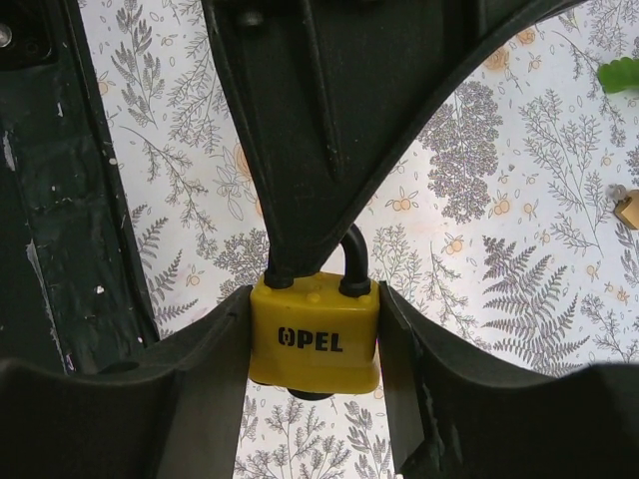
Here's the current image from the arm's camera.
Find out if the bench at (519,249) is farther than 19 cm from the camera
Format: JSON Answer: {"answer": true}
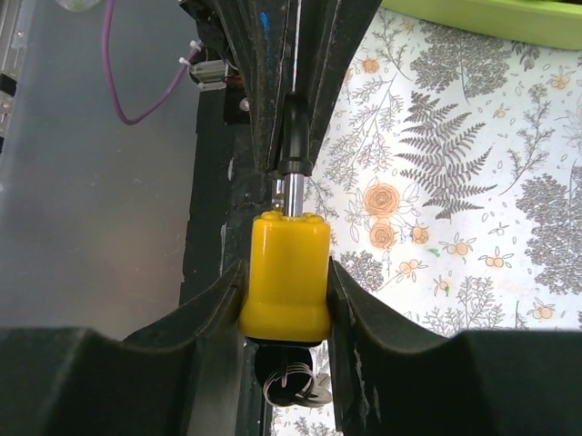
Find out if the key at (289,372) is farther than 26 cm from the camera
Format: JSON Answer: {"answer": false}
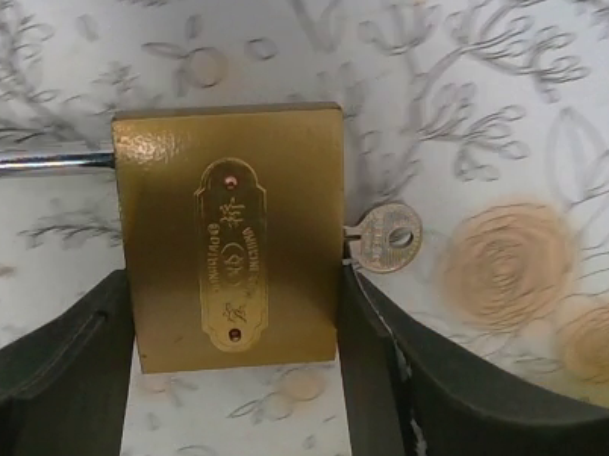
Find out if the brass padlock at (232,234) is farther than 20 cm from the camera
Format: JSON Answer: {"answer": false}
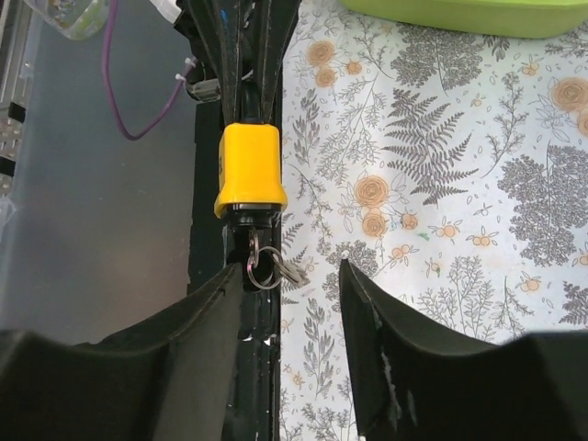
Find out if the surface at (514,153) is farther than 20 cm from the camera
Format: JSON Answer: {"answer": true}
